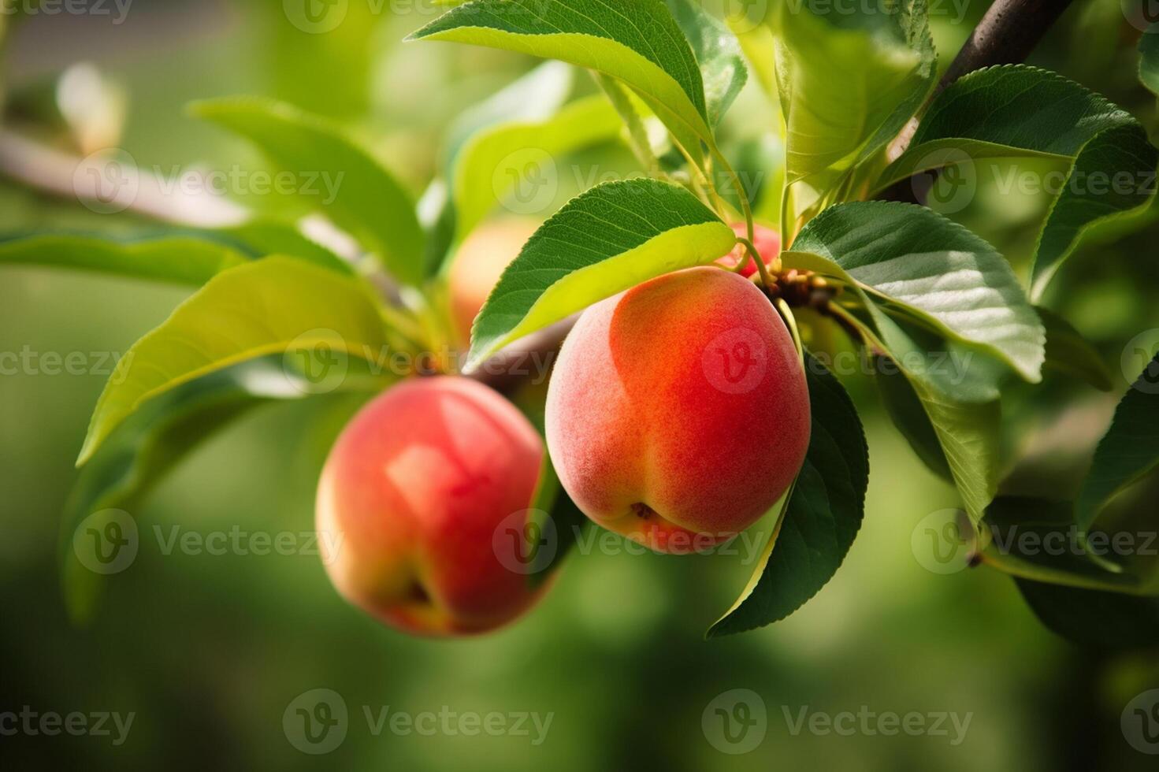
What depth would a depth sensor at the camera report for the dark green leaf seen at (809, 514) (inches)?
13.4 inches, roughly.
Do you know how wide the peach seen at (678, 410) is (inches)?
About 2.6 inches.
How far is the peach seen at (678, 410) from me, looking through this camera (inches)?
11.9 inches or so.
